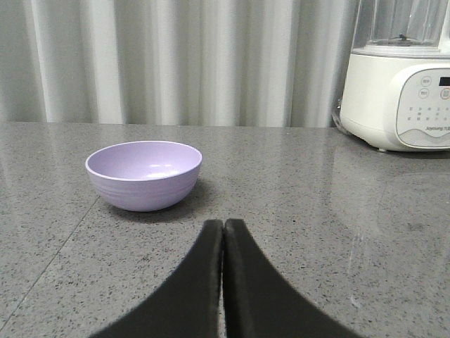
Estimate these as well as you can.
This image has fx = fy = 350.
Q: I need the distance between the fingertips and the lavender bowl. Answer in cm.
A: 36.6
